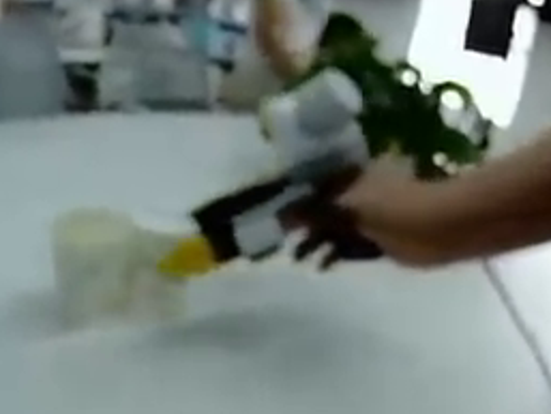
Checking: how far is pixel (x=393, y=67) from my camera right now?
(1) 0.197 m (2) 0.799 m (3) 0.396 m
(2)
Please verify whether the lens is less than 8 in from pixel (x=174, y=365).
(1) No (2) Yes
(1)
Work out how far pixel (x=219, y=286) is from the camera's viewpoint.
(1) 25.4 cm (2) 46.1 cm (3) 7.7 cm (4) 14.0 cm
(2)
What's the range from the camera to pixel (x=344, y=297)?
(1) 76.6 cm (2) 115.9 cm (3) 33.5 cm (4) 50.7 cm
(4)
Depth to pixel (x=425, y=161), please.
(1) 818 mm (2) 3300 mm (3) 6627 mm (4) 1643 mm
(1)
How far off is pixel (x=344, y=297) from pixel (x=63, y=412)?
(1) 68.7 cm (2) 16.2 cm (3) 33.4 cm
(3)
